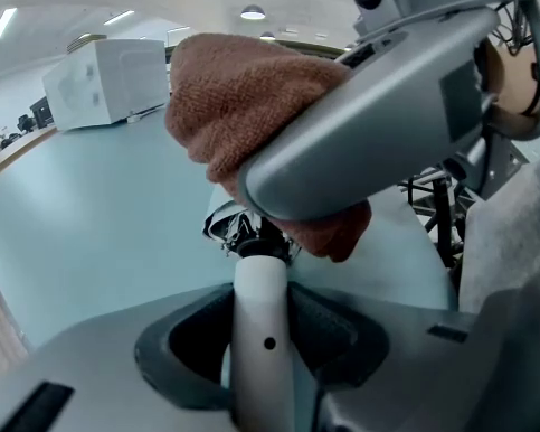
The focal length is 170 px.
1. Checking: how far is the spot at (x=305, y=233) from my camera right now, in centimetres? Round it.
8cm
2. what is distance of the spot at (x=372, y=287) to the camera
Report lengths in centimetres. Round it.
12cm
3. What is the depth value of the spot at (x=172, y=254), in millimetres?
125mm
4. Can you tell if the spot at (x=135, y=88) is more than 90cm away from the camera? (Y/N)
N
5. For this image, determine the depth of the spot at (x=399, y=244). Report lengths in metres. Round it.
0.15m
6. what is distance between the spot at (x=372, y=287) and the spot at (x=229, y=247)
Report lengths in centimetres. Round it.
12cm
